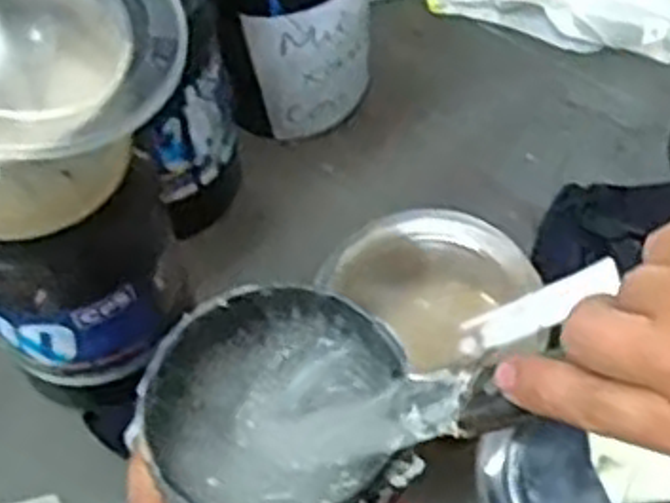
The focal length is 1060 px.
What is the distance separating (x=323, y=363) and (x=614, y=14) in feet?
1.286

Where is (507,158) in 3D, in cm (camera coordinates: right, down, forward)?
(11.5, -6.2, 70.2)

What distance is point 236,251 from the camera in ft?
2.224

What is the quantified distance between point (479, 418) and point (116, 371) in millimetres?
250

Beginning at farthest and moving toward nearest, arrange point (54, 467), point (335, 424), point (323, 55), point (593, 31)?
point (593, 31) → point (323, 55) → point (54, 467) → point (335, 424)

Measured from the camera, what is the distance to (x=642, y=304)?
1.038 feet

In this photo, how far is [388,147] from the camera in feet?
2.352

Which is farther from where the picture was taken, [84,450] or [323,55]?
[323,55]

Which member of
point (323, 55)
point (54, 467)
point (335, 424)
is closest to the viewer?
point (335, 424)

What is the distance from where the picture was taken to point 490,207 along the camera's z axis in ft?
2.251

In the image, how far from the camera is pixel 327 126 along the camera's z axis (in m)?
0.699

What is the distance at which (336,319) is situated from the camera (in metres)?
0.466

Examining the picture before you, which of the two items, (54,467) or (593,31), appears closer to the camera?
(54,467)

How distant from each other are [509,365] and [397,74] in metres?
0.419

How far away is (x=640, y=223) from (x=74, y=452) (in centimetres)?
34.6

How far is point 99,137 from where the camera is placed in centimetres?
42.7

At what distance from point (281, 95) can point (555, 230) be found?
0.190 metres

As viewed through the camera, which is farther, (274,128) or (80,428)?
(274,128)

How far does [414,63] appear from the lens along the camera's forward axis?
75.9 cm

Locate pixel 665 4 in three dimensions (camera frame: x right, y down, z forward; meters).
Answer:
(0.233, -0.175, 0.739)

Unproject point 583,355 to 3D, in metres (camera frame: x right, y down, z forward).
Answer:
(0.078, 0.033, 0.328)

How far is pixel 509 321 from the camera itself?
1.823 feet

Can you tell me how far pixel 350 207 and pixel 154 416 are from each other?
0.934 feet
